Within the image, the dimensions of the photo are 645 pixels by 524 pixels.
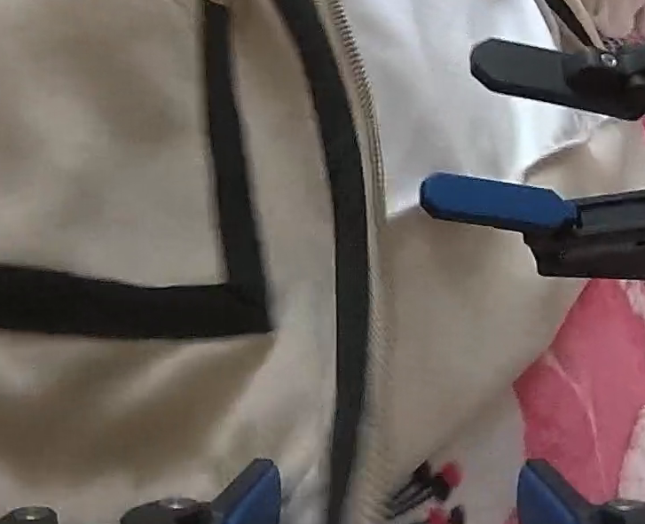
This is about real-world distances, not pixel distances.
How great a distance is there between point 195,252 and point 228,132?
0.158ft

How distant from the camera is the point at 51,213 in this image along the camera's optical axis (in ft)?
0.547

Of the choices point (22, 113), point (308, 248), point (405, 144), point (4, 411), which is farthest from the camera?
point (405, 144)

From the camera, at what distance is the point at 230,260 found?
0.676 feet

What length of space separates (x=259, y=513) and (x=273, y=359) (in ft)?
0.274

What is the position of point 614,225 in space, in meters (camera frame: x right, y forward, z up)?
(0.106, 0.225, 0.015)

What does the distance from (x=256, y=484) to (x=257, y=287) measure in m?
0.090

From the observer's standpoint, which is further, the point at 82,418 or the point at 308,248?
the point at 308,248

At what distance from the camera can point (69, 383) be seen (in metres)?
0.155

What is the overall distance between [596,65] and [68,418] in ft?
0.549

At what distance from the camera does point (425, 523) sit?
23.0 cm

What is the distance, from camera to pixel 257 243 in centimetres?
21.6

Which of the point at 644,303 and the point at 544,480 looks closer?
the point at 544,480

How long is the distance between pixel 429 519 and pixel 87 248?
0.510 feet

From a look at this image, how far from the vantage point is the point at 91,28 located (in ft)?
0.628

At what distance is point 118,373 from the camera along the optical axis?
16.7 cm

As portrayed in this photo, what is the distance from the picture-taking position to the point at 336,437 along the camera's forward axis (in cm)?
20.6

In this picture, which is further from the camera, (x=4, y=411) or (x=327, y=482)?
(x=327, y=482)

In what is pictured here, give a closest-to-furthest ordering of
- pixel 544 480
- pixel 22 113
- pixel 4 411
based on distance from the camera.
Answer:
pixel 544 480, pixel 4 411, pixel 22 113

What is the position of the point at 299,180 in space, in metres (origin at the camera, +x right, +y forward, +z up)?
(-0.009, 0.240, 0.030)

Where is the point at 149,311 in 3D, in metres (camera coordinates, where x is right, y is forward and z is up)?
(-0.048, 0.179, -0.013)

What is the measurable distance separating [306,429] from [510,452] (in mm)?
129

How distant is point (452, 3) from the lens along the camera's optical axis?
0.411m
